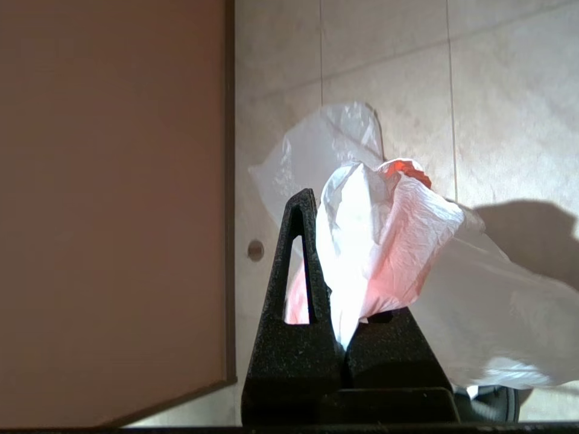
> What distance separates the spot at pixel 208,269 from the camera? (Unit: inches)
roughly 41.7 in
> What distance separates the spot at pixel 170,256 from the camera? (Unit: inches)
roughly 37.7 in
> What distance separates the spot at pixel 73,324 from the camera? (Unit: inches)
roughly 29.7 in
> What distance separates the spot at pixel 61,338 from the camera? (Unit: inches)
roughly 28.9 in
